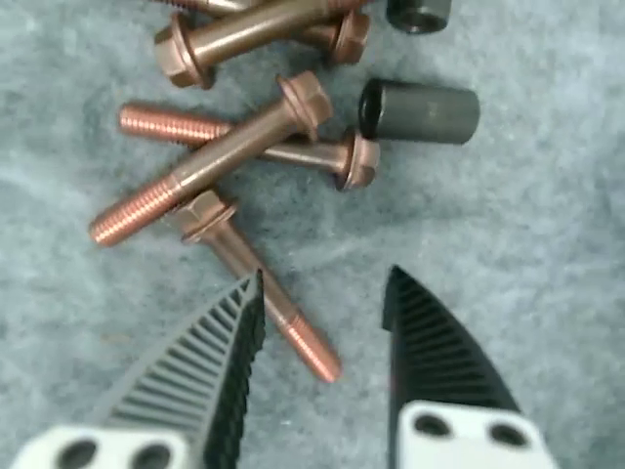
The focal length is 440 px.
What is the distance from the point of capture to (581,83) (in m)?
0.16

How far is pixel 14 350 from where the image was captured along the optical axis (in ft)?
0.41

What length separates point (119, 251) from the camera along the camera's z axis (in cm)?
12.8

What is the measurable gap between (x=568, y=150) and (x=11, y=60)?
0.590 ft

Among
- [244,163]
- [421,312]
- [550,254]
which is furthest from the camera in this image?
[550,254]

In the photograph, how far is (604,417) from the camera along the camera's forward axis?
0.575 feet

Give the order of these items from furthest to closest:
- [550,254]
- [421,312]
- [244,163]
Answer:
[550,254] > [244,163] > [421,312]

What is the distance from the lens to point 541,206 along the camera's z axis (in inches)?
6.25

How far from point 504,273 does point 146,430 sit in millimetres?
129

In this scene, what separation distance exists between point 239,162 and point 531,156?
103 mm

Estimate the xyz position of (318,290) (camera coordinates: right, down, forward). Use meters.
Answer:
(0.002, 0.018, 0.143)

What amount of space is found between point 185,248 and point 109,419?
61 mm

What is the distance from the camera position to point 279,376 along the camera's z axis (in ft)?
0.47

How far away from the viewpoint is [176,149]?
0.429 ft

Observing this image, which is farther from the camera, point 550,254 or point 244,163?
point 550,254

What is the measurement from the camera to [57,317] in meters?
0.13

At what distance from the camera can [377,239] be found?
146 millimetres

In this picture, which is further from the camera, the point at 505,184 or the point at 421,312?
the point at 505,184

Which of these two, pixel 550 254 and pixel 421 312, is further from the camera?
pixel 550 254

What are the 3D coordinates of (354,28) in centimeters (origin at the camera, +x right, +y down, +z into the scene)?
(1.2, -5.9, 12.5)

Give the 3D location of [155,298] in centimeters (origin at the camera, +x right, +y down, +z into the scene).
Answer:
(-4.6, 1.8, 13.2)

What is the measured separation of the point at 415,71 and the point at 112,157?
0.10m

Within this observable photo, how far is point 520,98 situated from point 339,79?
0.213ft
